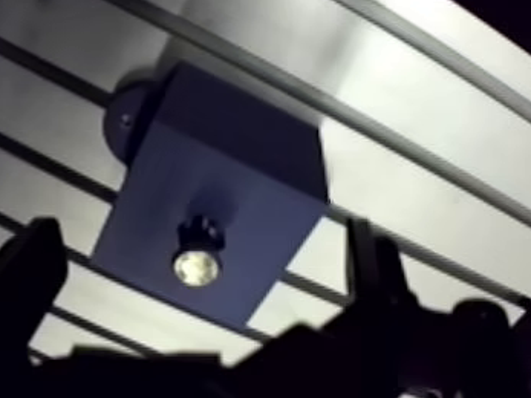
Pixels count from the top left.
[request] How much jaw opening does the dark block at [228, 159] require, in centimeters? Just the number.
[reply] 7.3
[request] The dark block at [228, 159] — depth, in centimeters? Just the number.
[reply] 21.4
